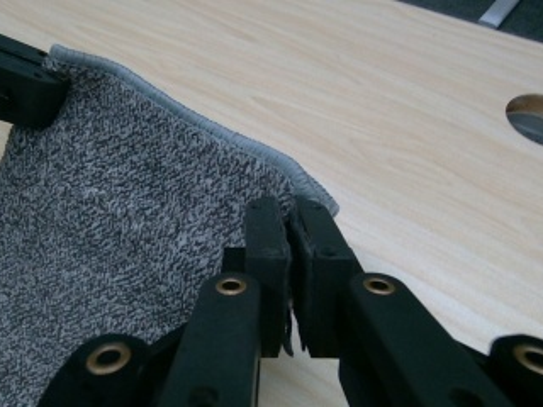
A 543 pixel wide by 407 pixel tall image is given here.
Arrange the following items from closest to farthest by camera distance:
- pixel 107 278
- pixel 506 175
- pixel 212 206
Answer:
1. pixel 212 206
2. pixel 107 278
3. pixel 506 175

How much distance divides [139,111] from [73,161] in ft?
0.101

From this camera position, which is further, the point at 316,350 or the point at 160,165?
the point at 160,165

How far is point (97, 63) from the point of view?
0.390ft

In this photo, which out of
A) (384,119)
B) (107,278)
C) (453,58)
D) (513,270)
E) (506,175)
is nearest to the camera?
(107,278)

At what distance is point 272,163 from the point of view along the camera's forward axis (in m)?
0.105

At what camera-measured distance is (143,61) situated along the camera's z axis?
0.277 meters

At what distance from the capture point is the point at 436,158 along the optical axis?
228 millimetres

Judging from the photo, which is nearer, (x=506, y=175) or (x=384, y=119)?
(x=506, y=175)

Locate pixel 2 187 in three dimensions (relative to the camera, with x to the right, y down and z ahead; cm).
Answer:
(-10.9, -0.7, 14.2)

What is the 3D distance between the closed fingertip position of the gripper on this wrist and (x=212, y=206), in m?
0.022

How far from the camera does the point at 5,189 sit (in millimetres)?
141

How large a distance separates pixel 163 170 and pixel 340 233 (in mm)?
65

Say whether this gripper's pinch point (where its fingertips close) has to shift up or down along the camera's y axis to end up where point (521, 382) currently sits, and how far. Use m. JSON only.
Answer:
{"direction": "down", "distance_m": 0.018}

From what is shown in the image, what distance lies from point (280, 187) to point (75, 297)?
0.313ft

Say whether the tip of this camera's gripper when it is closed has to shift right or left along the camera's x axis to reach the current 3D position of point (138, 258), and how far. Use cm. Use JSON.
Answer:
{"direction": "left", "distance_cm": 5.0}

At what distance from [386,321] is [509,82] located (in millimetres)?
273

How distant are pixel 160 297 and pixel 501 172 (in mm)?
205

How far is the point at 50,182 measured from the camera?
0.129 m

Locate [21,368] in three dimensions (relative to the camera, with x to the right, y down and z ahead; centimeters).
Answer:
(-9.6, 6.3, 13.4)

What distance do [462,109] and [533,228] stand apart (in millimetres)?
91

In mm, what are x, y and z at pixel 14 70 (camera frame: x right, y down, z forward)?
(-88, -46, 121)

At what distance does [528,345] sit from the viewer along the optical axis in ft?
0.200

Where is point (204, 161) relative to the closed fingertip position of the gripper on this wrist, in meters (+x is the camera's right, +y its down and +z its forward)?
(-0.023, -0.022, 0.001)

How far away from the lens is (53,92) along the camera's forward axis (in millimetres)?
118

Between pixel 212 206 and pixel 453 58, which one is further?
pixel 453 58

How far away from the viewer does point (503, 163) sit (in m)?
0.226
